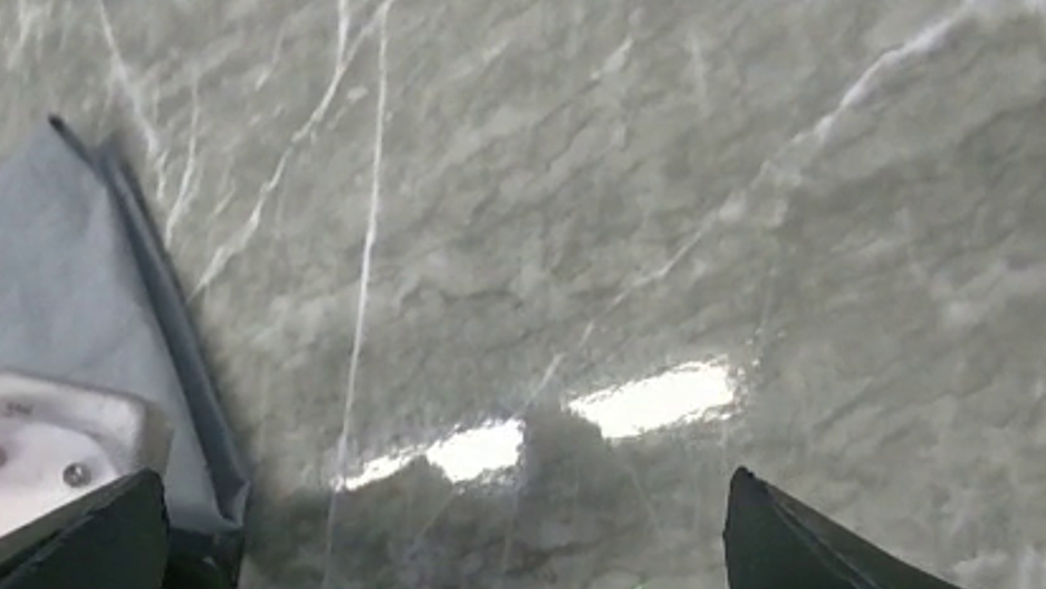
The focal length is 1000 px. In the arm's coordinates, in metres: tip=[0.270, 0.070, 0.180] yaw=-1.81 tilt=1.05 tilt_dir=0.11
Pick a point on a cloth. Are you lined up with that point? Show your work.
Cloth: at (41, 271)
Spot straight below the gripper: (761, 480)
Error right in the picture ≈ -0.296 m
Error up in the picture ≈ 0.087 m
Picture right, in the arm's axes = (cos(yaw), sin(yaw)) = (cos(-1.81), sin(-1.81)) = (-0.237, -0.972)
Picture up, in the arm's axes = (-sin(yaw), cos(yaw)) = (0.972, -0.237)
Move = error right × picture right + error up × picture up = -0.296 × (-0.237, -0.972) + 0.087 × (0.972, -0.237) = (0.155, 0.267) m
New position = tip + move = (0.270, 0.070) + (0.155, 0.267) = (0.425, 0.337) m
Length of the move = √(0.155² + 0.267²) = 0.309 m
Lined up (within 0.02 m)? 0.309 ≥ 0.02, so no
